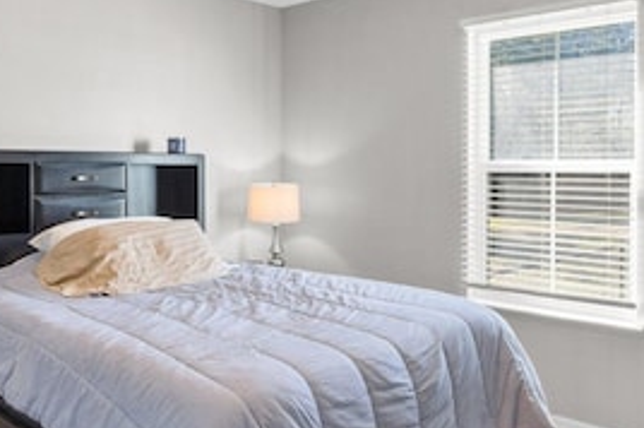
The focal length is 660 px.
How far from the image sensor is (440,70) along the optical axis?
3818 millimetres

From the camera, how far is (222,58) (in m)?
4.39

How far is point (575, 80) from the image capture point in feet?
10.9

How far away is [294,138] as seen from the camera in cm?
471

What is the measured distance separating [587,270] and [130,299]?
2.21 metres

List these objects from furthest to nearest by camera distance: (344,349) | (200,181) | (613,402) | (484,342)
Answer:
(200,181)
(613,402)
(484,342)
(344,349)

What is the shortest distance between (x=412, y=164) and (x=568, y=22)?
1201mm

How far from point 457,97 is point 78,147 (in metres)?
2.15

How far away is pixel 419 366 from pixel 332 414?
0.39 metres

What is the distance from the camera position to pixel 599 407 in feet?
10.7

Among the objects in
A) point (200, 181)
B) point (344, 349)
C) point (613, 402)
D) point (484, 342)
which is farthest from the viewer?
point (200, 181)

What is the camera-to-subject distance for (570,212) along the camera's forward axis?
340cm

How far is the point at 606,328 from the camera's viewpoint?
10.5 feet

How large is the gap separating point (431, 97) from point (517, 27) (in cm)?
64

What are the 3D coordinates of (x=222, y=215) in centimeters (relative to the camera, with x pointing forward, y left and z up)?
(450, 66, 0)

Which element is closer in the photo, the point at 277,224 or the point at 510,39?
the point at 510,39

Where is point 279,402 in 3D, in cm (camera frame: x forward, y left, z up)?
(164, 10, -45)

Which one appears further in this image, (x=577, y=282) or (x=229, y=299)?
(x=577, y=282)

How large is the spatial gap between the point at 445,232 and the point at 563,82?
41.7 inches

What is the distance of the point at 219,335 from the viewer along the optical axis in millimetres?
2116

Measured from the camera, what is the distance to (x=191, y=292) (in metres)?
2.82

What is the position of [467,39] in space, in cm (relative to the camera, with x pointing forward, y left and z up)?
(369, -83, 99)

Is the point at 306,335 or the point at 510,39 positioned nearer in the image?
the point at 306,335
